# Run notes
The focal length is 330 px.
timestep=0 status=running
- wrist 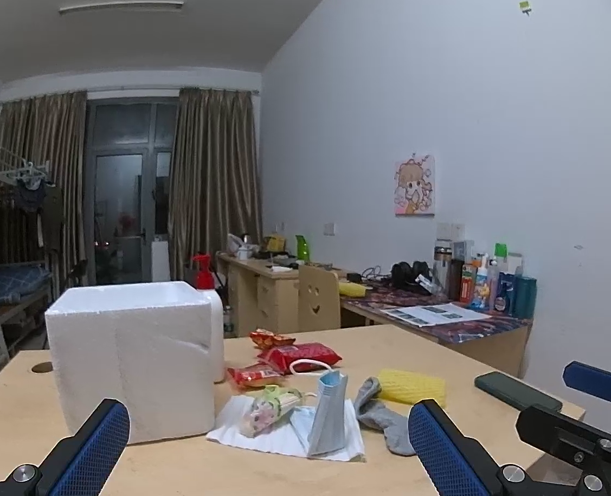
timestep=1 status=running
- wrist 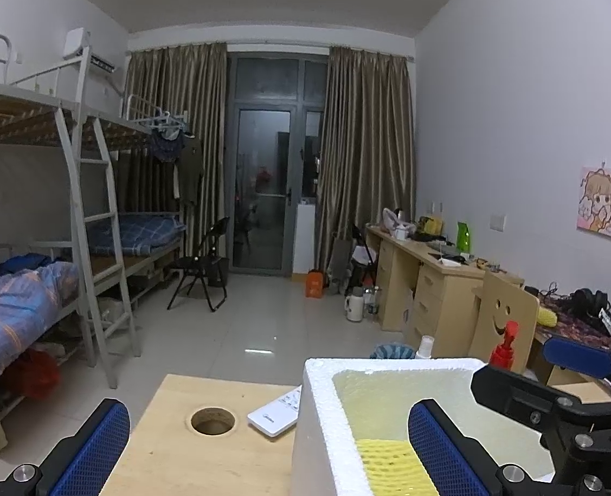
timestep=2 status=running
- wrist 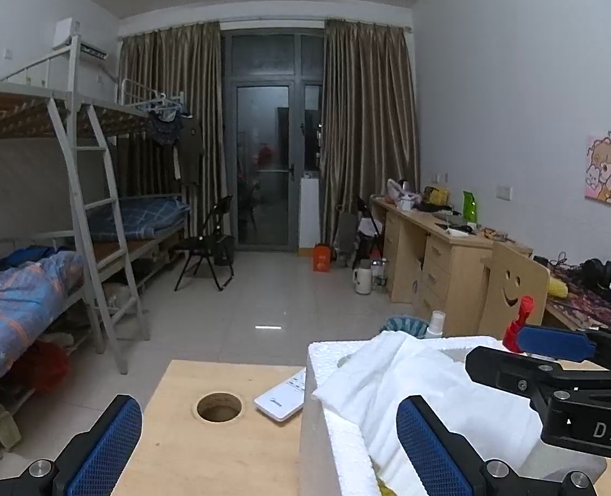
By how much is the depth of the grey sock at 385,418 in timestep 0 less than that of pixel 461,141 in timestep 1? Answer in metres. 2.10
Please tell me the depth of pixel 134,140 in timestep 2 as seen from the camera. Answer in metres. 3.24
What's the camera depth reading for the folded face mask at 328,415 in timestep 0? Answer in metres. 0.30
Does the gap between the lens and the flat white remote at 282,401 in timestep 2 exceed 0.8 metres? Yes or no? no
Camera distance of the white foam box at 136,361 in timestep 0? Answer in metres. 0.29
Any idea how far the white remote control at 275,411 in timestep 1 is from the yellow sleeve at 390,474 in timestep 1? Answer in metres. 0.23
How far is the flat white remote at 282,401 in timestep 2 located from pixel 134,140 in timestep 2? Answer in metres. 3.70
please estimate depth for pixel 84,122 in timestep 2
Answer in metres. 1.75
